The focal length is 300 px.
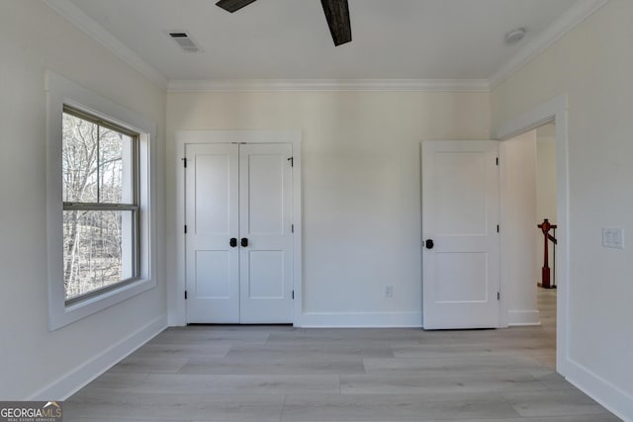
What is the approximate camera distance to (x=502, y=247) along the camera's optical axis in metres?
3.16

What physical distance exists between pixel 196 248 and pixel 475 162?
317cm

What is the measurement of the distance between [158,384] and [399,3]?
321 cm

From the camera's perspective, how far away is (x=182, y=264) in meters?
3.28

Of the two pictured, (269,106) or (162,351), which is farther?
(269,106)

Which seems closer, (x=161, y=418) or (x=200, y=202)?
(x=161, y=418)

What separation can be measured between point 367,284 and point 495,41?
2.56 metres

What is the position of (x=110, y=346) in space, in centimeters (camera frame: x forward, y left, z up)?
(242, 169, -111)

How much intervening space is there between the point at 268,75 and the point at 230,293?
7.80 feet

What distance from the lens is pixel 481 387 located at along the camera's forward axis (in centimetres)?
211

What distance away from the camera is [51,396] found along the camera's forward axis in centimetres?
189

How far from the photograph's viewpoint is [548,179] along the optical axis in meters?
5.11

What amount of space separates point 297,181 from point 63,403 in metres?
2.51

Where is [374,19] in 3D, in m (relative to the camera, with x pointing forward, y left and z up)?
(2.19, -0.43, 1.42)

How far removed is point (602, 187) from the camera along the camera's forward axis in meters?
1.94

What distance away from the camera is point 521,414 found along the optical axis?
184 cm

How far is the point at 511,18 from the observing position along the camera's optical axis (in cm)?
220

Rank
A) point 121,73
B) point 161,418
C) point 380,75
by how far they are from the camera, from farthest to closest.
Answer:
point 380,75 → point 121,73 → point 161,418

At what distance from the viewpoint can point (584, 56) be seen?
2.06 metres

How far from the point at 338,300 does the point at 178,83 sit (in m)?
2.97

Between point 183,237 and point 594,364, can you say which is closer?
point 594,364

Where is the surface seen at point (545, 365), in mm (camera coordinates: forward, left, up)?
(2412, -1870, -1260)

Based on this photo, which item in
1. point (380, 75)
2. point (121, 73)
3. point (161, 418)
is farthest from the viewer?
point (380, 75)
